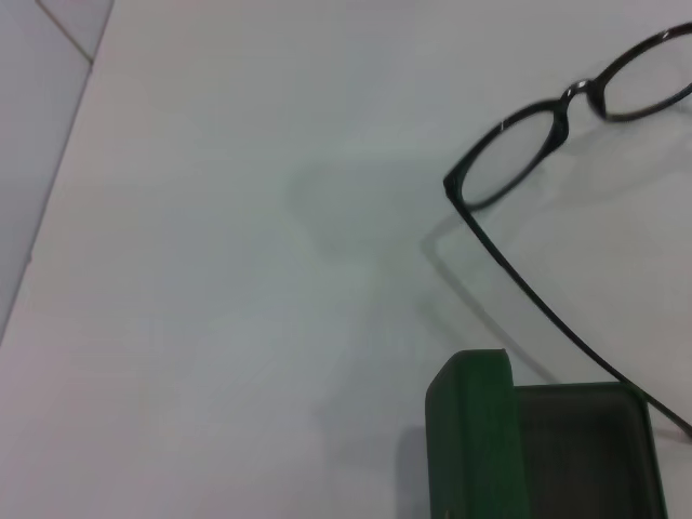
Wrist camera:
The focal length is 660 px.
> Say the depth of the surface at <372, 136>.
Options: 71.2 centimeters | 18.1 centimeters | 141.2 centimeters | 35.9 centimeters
35.9 centimeters
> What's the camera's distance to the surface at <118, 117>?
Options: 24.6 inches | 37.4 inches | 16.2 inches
16.2 inches
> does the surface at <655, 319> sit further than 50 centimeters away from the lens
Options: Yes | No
No
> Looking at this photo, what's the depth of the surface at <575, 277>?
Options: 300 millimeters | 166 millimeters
300 millimeters
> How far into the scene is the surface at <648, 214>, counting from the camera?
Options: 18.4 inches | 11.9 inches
11.9 inches
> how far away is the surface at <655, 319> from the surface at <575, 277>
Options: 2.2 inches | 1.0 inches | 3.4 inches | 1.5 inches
1.5 inches
